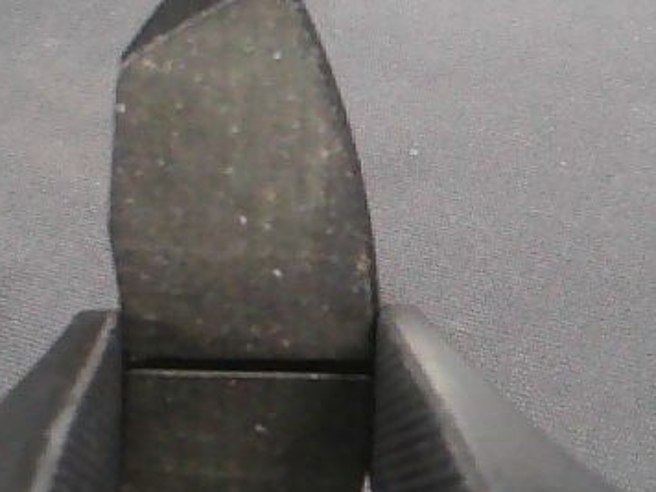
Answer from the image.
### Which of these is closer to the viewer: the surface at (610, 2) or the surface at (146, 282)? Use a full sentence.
Of the surface at (610, 2) and the surface at (146, 282), the camera is closer to the surface at (146, 282).

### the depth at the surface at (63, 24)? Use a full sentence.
The distance between the lens and the surface at (63, 24) is 56.1 cm.

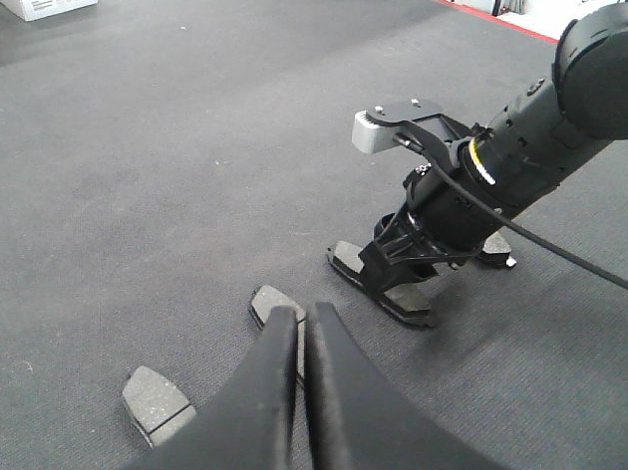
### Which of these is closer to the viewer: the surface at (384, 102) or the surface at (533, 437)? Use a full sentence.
Of the surface at (384, 102) and the surface at (533, 437), the camera is closer to the surface at (533, 437).

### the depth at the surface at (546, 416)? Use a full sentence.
The distance between the lens and the surface at (546, 416) is 35.5 cm.

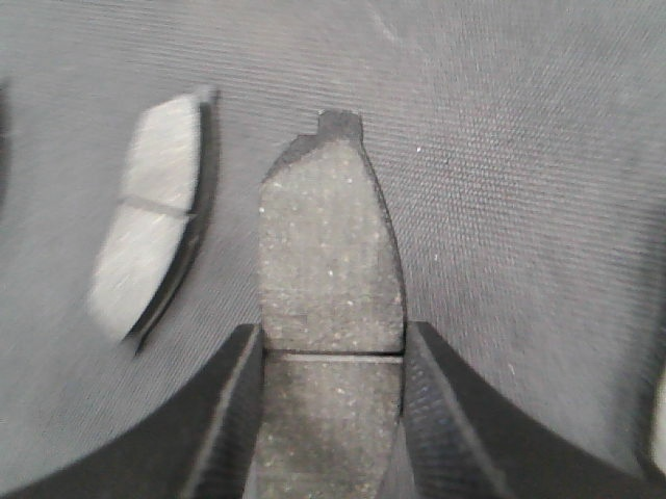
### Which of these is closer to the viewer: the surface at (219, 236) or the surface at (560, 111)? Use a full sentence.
Of the surface at (219, 236) and the surface at (560, 111), the camera is closer to the surface at (560, 111).

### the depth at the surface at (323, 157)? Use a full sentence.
The distance between the lens and the surface at (323, 157) is 11.9 cm.

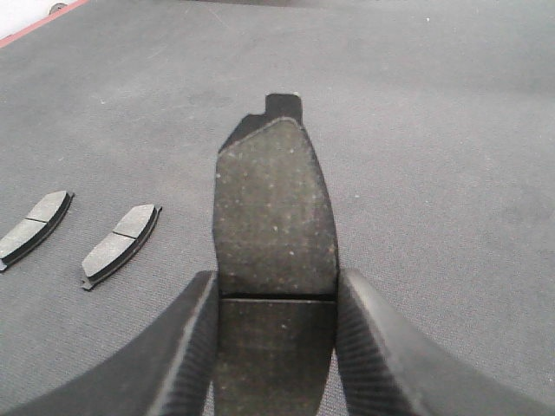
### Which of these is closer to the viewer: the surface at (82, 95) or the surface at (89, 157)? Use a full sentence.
Of the surface at (82, 95) and the surface at (89, 157), the camera is closer to the surface at (89, 157).

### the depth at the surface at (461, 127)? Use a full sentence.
The distance between the lens and the surface at (461, 127) is 54.7 cm.

